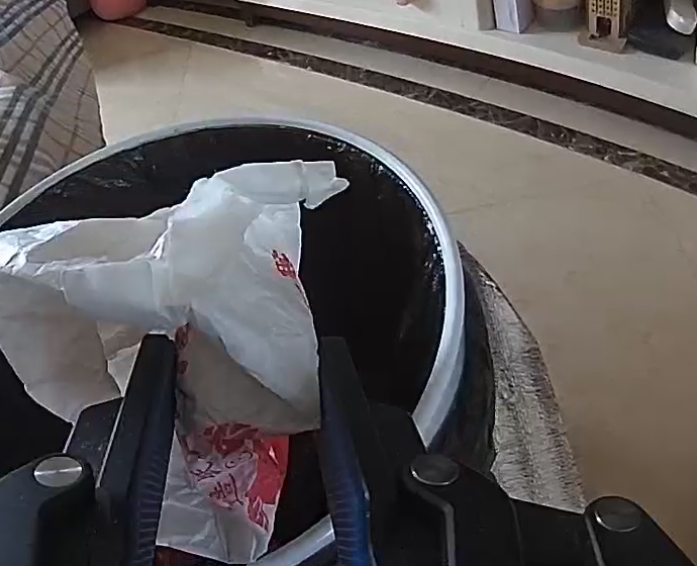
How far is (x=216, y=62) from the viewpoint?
1359 mm

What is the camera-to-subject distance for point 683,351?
683mm

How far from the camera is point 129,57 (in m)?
1.46

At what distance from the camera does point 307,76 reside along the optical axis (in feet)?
4.05

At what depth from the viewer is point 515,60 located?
102.6 cm

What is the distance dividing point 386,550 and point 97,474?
4.1cm

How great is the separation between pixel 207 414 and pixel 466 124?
991 mm

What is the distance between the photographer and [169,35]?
1.50 metres

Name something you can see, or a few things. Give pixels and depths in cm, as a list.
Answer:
- white plastic bag [163, 288]: 10.0 cm

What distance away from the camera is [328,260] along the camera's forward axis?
25.2 cm

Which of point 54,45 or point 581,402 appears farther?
point 581,402

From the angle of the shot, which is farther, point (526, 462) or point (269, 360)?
point (526, 462)

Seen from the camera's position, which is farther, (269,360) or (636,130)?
(636,130)

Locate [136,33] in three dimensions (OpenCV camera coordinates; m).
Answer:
(-0.573, -0.683, 1.543)

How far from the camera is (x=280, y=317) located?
0.10 metres

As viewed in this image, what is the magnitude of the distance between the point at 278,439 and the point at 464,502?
0.05m

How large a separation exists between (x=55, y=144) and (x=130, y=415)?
352mm

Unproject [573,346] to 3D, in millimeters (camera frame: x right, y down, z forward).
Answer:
(275, 82, 725)
